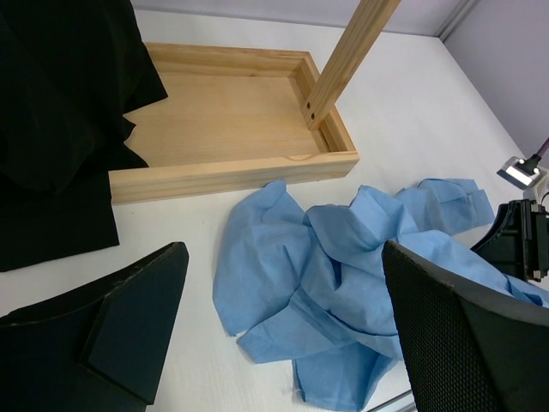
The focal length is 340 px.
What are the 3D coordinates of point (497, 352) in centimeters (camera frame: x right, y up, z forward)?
(4.5, -3.0, 6.8)

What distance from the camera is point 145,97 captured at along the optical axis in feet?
1.580

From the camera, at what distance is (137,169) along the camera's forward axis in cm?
38.5

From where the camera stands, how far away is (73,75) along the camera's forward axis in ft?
0.874

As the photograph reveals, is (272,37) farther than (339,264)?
Yes

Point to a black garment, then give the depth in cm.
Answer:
[60,103], 24.2 cm

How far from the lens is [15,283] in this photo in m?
0.340

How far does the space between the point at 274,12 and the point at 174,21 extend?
0.755 feet

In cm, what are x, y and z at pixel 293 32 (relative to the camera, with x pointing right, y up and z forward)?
(3.2, 36.9, 70.5)

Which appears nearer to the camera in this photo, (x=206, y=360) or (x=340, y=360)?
(x=206, y=360)

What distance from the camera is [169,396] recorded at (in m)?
0.336

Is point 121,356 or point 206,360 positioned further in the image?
point 206,360

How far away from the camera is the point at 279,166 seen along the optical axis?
0.455 metres

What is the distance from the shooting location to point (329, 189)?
0.530m

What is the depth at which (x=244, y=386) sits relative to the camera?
36.1 cm

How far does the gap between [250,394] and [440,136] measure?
1.977 feet

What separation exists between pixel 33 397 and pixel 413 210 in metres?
0.556

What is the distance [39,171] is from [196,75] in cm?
35.2
